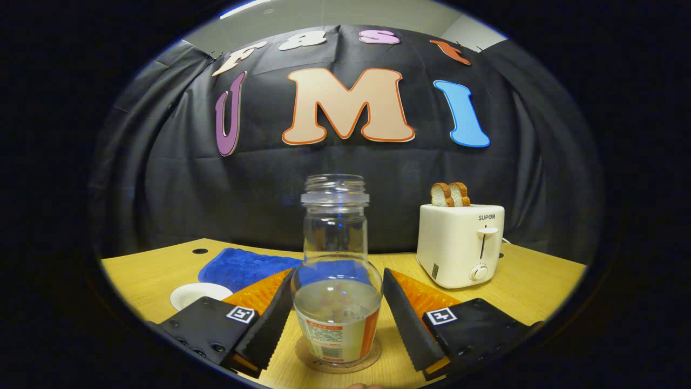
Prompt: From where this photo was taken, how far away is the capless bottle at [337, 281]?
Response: 3.7in.

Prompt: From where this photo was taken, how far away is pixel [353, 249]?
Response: 4.0in.

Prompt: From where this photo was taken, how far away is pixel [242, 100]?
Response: 17.9in.

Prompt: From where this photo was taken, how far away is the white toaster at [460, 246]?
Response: 9.2in.

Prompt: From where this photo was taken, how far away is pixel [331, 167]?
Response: 18.1in.

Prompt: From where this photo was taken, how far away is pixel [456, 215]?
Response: 9.5in.

